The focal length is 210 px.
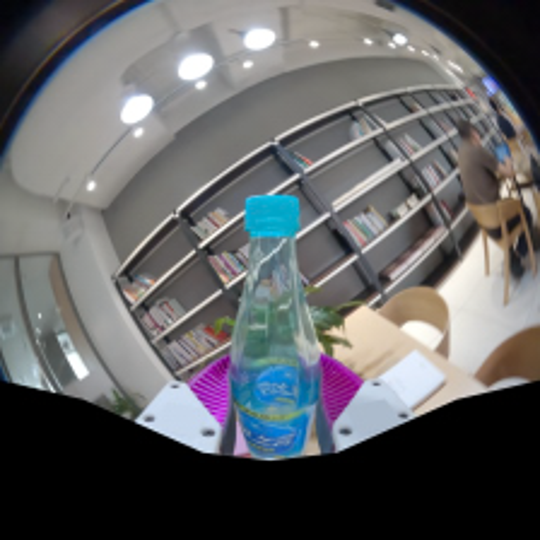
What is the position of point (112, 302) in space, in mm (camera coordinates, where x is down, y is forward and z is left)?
(355, 1748, 1699)

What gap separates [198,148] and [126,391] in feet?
10.214

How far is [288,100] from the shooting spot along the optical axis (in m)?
1.840

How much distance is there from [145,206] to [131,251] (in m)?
0.571

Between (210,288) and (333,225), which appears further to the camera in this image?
(210,288)

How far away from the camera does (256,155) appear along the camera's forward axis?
169.3 centimetres

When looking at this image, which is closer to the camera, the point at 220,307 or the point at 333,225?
the point at 333,225

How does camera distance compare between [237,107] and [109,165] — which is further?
[237,107]

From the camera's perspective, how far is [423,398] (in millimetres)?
270

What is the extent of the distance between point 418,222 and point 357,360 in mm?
1988

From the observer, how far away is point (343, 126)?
1832 mm

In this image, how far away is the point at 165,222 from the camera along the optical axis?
1731 millimetres

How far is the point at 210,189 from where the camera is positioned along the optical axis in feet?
5.813

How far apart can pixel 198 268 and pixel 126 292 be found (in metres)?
0.908

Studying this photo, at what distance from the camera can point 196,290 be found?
2028 mm

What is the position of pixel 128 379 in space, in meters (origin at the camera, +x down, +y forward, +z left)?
(1.327, 1.813, 1.708)

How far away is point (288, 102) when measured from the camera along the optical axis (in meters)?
1.844

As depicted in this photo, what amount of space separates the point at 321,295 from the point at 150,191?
7.267 ft

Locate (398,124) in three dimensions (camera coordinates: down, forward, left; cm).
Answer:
(-155.8, 150.1, -137.3)

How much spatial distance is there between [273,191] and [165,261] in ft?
4.397

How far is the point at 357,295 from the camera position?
192.2 cm
